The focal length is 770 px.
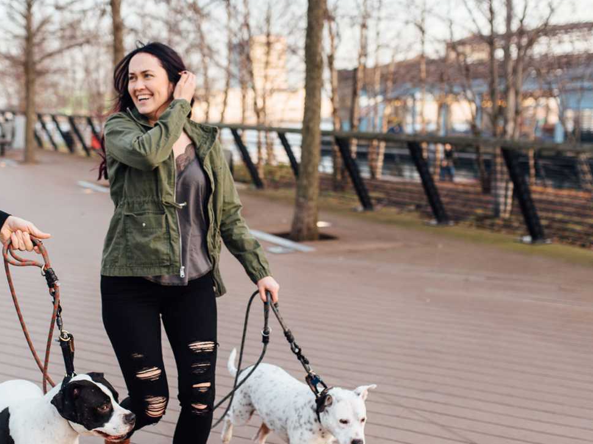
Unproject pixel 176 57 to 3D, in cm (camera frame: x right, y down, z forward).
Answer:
(-49, -68, 313)

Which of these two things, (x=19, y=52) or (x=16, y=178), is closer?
(x=16, y=178)

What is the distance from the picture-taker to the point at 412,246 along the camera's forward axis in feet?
35.5

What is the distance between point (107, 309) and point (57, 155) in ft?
83.6

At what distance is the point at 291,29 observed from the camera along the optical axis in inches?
832

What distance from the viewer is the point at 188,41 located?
23056mm

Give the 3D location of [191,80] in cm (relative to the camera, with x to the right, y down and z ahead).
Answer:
(-43, -58, 312)

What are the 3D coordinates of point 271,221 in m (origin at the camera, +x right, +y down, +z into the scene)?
(-0.41, -0.01, 12.76)

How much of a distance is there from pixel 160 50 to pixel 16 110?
4195 cm

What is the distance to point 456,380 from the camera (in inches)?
204

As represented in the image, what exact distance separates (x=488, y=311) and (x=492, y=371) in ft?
6.07

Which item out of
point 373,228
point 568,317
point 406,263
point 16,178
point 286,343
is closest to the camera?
point 286,343

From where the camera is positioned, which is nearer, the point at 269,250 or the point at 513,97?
the point at 269,250

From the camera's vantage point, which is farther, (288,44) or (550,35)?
(288,44)

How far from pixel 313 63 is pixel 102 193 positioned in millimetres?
7494

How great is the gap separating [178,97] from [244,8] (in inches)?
744

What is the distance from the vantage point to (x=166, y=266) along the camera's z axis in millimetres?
2847

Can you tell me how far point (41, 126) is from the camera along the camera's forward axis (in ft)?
101

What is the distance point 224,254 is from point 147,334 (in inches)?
278

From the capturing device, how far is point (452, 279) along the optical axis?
872cm

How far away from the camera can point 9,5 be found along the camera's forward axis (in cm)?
2125

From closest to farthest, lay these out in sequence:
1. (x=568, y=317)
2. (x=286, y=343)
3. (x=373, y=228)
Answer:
(x=286, y=343) < (x=568, y=317) < (x=373, y=228)

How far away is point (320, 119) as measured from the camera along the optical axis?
10659 millimetres
